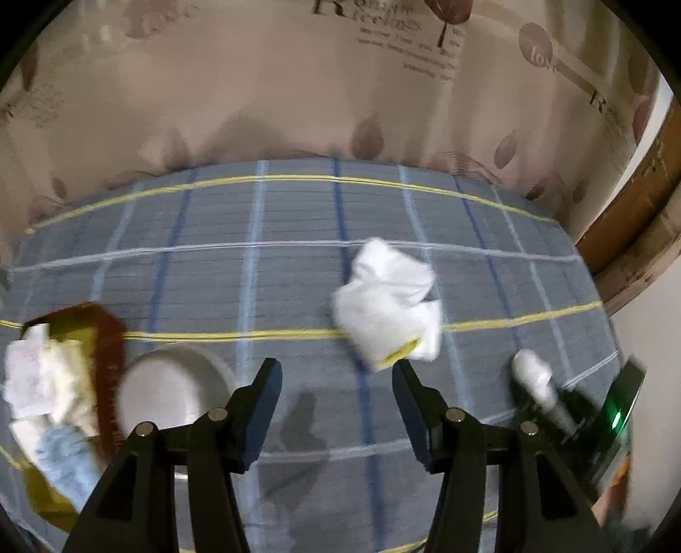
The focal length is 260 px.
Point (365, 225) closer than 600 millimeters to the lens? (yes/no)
Yes
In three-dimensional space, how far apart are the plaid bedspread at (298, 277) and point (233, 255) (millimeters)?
77 millimeters
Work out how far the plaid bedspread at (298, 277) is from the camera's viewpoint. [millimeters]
264 millimeters
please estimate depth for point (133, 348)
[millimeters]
200 millimeters
